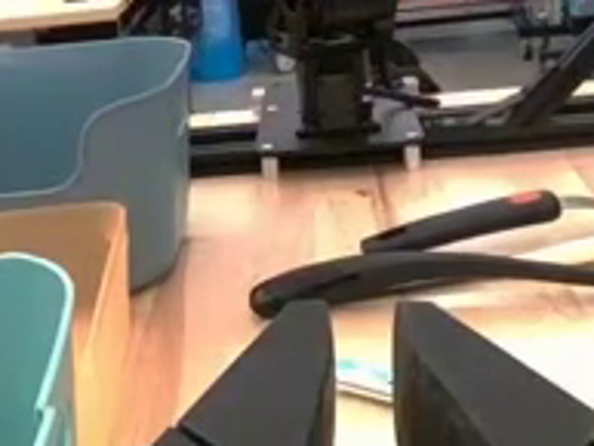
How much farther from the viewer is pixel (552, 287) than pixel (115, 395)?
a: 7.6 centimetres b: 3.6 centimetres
a
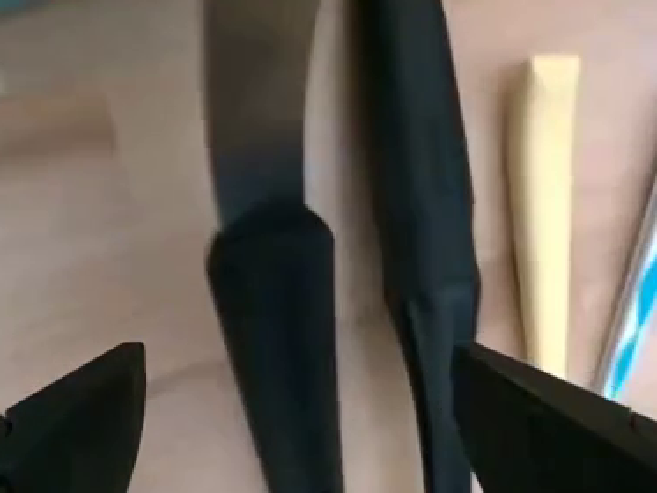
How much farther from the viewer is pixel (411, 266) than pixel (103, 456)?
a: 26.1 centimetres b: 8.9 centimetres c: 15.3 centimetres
b
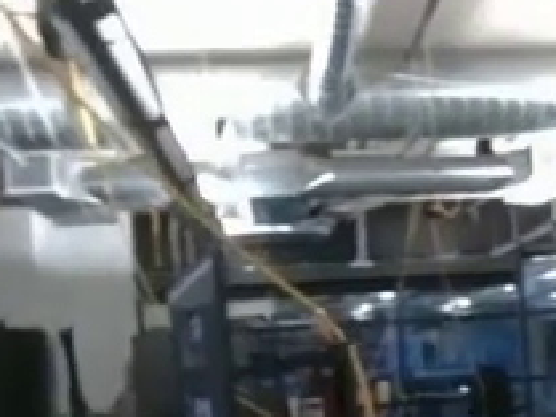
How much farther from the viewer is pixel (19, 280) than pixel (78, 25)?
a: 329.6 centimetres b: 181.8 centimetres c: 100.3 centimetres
a
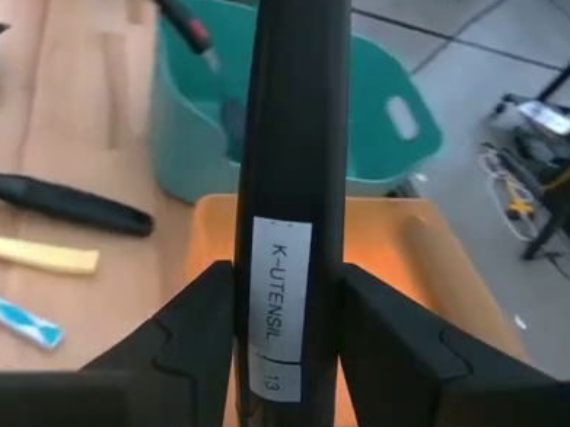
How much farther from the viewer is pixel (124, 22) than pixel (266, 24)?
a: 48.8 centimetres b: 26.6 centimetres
a
